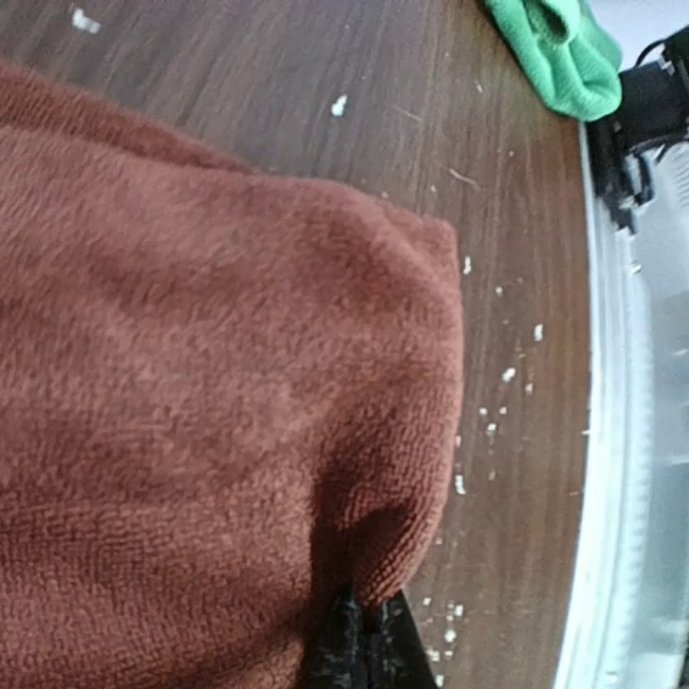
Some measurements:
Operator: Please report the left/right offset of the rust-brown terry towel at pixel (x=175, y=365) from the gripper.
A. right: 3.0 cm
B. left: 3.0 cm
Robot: B
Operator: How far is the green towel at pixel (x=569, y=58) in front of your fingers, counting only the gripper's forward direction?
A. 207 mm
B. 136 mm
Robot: A
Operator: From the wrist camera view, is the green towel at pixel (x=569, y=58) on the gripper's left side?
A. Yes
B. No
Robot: B
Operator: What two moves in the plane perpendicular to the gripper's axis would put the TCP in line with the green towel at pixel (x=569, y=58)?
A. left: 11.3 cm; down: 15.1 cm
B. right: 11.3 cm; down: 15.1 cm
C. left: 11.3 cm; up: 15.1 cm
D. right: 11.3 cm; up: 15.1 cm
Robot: D
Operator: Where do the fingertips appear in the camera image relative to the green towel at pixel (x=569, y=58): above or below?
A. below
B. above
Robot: A
